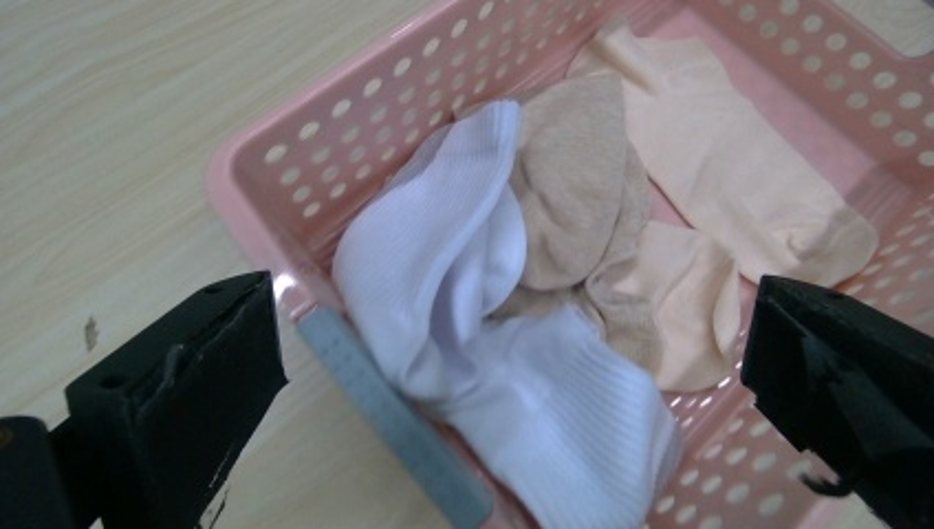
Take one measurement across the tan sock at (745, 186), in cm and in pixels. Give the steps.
Physical span ≈ 17.6 cm
Edge pixels: (602, 29), (833, 283)
Span in pixels = √((833 − 602)² + (283 − 29)²) = 343 px
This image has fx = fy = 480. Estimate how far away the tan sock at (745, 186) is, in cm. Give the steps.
Depth = focal length × physical span / span in pixels = 480 × 17.6 / 343 = 24.6 cm
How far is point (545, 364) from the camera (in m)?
0.184
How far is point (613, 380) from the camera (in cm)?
16.5
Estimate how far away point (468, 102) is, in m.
0.246
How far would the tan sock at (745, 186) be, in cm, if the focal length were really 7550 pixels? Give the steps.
Depth = focal length × physical span / span in pixels = 7550 × 17.6 / 343 = 387.4 cm
